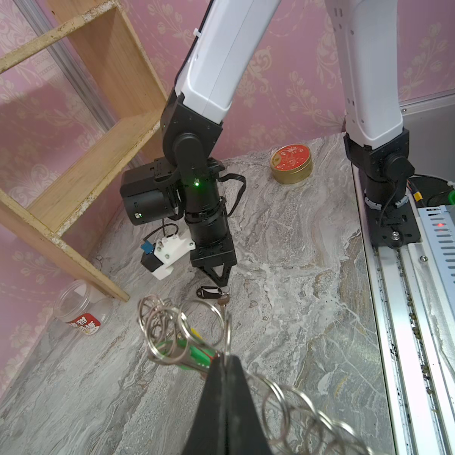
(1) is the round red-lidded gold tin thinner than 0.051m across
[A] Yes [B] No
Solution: [B]
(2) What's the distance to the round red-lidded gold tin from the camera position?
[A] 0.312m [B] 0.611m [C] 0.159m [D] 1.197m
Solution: [B]
